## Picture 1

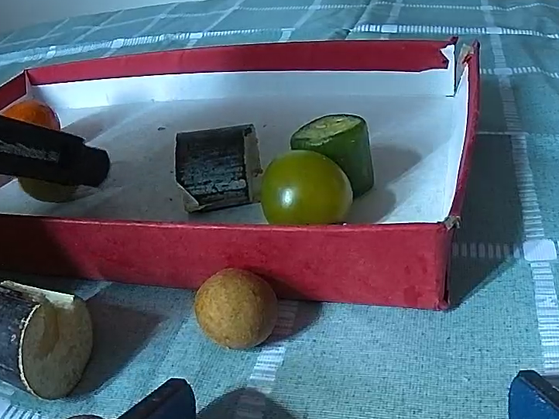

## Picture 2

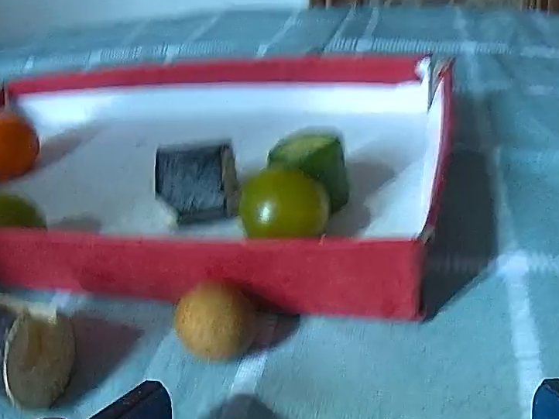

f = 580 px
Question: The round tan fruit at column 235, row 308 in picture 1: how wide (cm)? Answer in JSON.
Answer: {"estimate_cm": 2.6}

